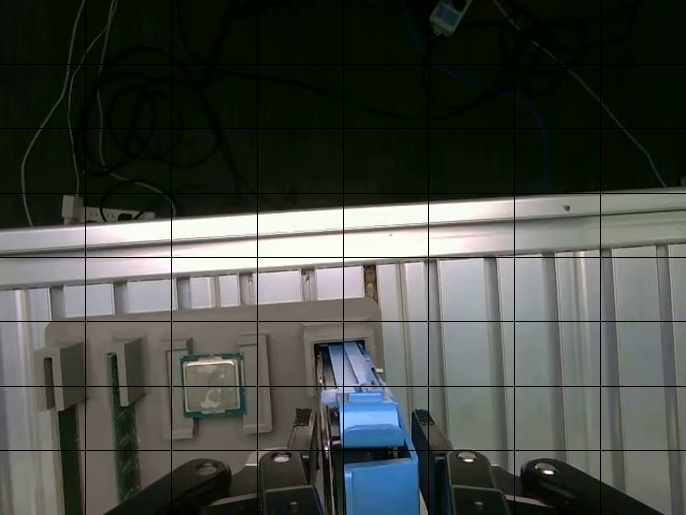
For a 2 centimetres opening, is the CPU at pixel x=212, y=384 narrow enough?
No.
